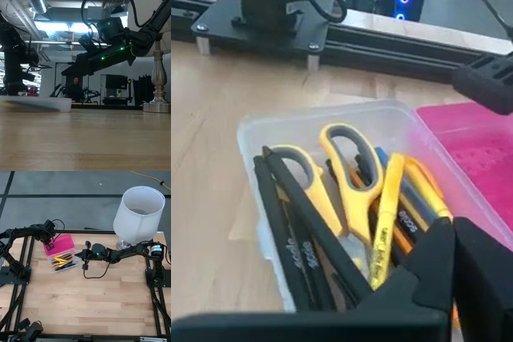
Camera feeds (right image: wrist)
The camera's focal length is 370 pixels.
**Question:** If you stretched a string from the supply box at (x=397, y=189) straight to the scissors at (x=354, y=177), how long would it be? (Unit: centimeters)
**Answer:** 3.2 centimeters

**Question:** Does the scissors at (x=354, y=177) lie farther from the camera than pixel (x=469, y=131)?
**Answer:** nope

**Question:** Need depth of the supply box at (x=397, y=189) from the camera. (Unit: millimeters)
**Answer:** 251 millimeters

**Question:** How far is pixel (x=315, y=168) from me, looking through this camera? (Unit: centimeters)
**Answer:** 25.8 centimeters

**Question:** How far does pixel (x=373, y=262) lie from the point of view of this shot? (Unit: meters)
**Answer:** 0.215 meters

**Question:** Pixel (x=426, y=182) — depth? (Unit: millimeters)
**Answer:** 266 millimeters

